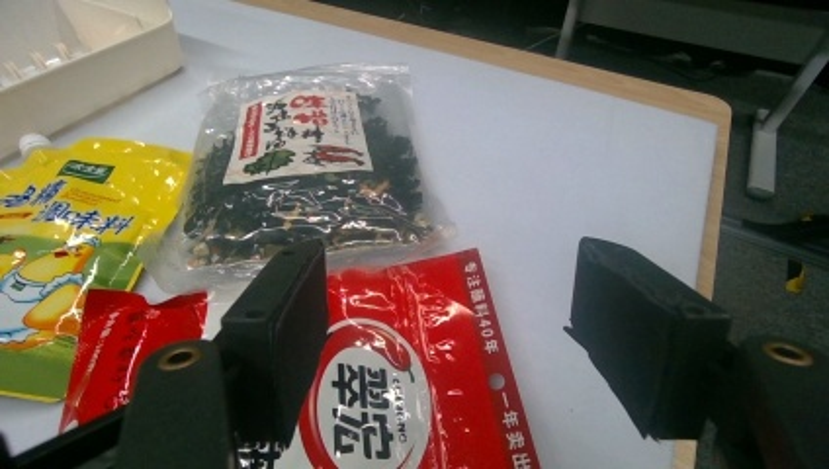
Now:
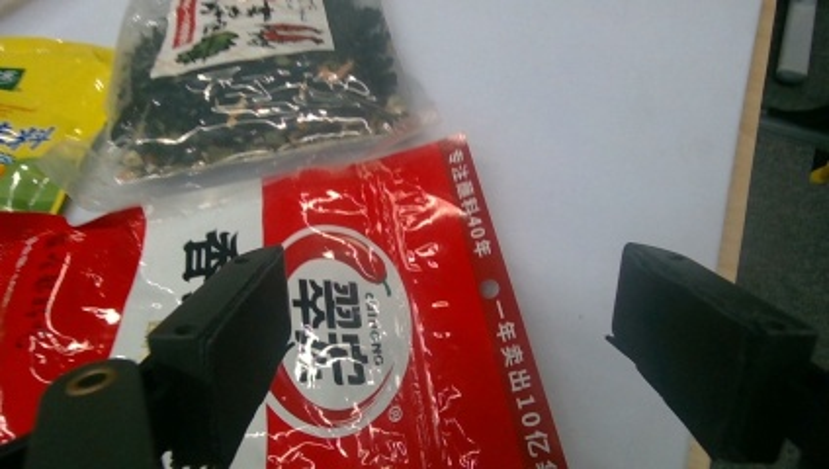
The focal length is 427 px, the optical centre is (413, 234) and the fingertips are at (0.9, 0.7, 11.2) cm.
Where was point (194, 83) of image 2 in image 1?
[259, 191]
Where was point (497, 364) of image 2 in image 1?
[502, 447]
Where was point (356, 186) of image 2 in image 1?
[388, 286]
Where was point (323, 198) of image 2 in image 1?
[360, 295]
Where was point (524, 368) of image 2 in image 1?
[525, 452]
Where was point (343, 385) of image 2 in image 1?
[372, 459]
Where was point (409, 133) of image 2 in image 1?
[432, 244]
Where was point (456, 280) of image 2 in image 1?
[468, 372]
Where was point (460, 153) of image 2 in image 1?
[474, 264]
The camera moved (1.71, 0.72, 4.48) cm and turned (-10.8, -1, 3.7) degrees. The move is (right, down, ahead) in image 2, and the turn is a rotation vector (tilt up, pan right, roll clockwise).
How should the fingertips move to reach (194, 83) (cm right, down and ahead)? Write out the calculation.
In image 1: (259, 191)
Lens distortion: small
Without the rotation = (259, 191) rotated by (10.8, 1, -3.7) degrees = (257, 118)
Parallax in x = 257 - 194 = 63 px
Pixels from centre = 257 - 413 = -156 px
Depth = (focal length * move right - pixels from centre * move ahead) / parallax = (427 * 1.71 - (-156) * 4.48) / 63 = (730.17 - (-698.88)) / 63 = 1429.05 / 63 = 22.7 cm
Right of the camera ≈ -11.8 cm
Down from the camera ≈ -8.1 cm
Offset = (right, down, depth) - fingertips = (-11.8, -8.1, 22.7) - (0.9, 0.7, 11.2) = (-12.7, -8.8, 11.5) cm
Between the fingers? no
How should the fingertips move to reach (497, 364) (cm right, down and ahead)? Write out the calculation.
In image 1: (502, 447)
Lens distortion: small
Without the rotation = (502, 447) rotated by (10.8, 1, -3.7) degrees = (514, 349)
Parallax in x = 514 - 497 = 17 px
Pixels from centre = 514 - 413 = 101 px
Depth = (focal length * move right - pixels from centre * move ahead) / parallax = (427 * 1.71 - 101 * 4.48) / 17 = (730.17 - 452.48) / 17 = 277.69 / 17 = 16.3 cm
Right of the camera = (x - centre x) * depth / focal length = (497 - 413) * 16.3 / 427 = 3.2 cm
Down from the camera = (y - centre y) * depth / focal length = (364 - 234) * 16.3 / 427 = 5.0 cm
Offset = (right, down, depth) - fingertips = (3.2, 5.0, 16.3) - (0.9, 0.7, 11.2) = (2.3, 4.3, 5.1) cm
Between the fingers? no
